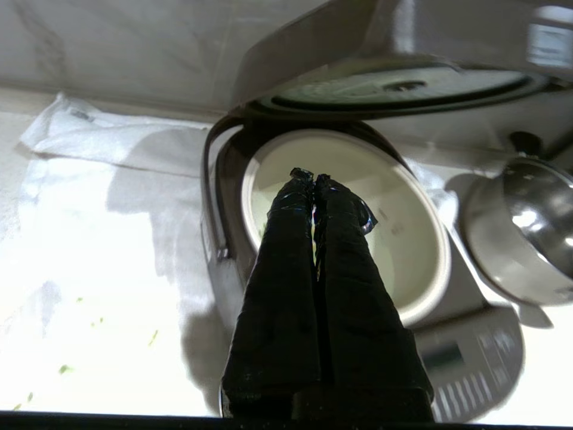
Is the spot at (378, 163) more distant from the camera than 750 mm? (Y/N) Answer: N.
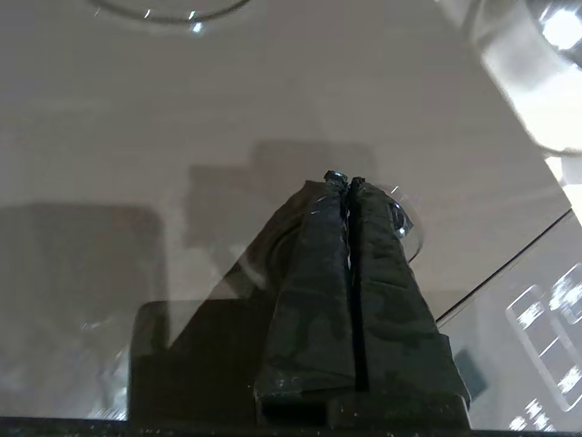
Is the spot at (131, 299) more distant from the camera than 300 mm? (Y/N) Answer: N.
